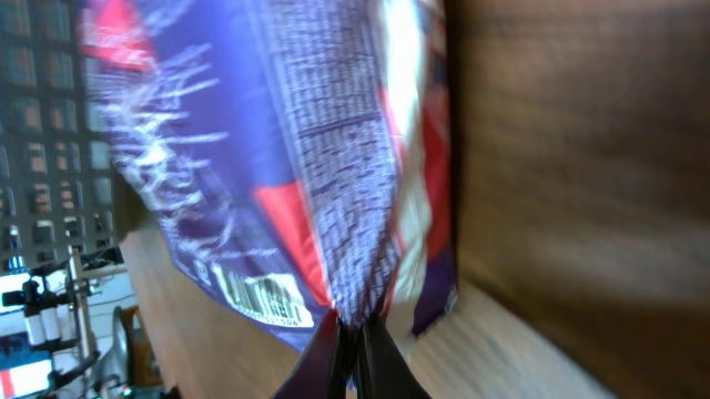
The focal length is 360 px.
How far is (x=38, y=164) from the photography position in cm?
30.0

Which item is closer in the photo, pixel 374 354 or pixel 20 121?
pixel 374 354

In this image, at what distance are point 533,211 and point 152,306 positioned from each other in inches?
18.52

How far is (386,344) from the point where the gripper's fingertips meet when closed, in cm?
2.5

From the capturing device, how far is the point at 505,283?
95 mm

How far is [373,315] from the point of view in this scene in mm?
86

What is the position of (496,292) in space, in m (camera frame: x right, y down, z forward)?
(0.039, 0.026, 0.098)

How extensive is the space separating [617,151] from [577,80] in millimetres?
18

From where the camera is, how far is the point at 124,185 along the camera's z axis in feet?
1.174

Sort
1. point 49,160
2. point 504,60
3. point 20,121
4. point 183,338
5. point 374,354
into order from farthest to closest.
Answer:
point 183,338, point 49,160, point 20,121, point 504,60, point 374,354

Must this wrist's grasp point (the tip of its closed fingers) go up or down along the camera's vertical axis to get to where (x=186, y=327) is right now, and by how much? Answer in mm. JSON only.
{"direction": "down", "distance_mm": 86}

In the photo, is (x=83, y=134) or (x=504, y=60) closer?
(x=504, y=60)

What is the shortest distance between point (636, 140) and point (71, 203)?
0.407 m

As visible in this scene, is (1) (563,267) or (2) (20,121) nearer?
(1) (563,267)

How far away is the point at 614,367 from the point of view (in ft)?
0.258

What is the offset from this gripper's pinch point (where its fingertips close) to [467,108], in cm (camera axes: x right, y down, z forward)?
(3.2, -6.0, 0.4)

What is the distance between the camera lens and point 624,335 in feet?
0.251

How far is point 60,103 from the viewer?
0.294 m

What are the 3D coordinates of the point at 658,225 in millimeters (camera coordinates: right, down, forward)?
(61, 5, 70)

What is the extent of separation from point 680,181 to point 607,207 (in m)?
0.013

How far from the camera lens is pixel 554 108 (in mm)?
82

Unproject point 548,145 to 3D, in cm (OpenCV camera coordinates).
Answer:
(4.6, -1.2, 8.4)

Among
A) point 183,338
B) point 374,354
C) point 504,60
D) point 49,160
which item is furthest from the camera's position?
point 183,338

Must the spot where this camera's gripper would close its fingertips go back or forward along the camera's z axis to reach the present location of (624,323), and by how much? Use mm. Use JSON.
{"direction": "back", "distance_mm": 19}

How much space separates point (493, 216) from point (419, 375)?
0.204 feet

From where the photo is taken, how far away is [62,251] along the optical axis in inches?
13.34

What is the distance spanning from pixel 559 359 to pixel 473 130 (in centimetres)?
6.2
